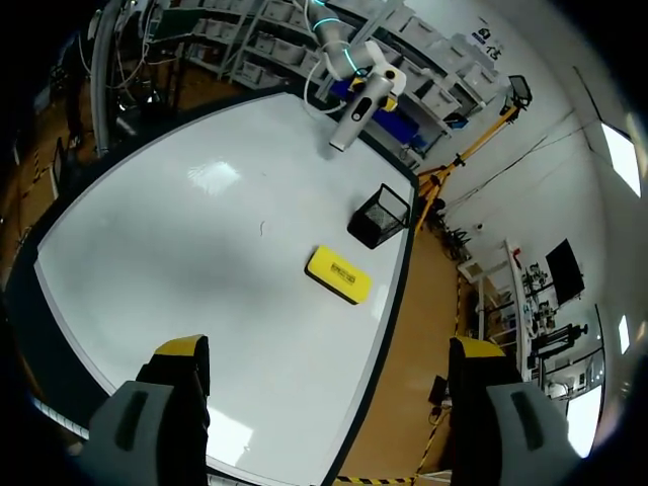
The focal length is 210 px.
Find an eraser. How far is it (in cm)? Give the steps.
Pixel: (339, 274)
Edge pixels: (310, 256), (368, 295)
Span in pixels = sqrt((368 - 310)**2 + (295 - 256)**2) = 70 px
True span ~ 11.4 cm
Distance from the camera = focal length * true span / span in pixels = 210 * 11.4 / 70 = 34.2 cm
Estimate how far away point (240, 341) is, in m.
0.238
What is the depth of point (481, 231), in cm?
240.1
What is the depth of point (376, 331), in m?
0.349
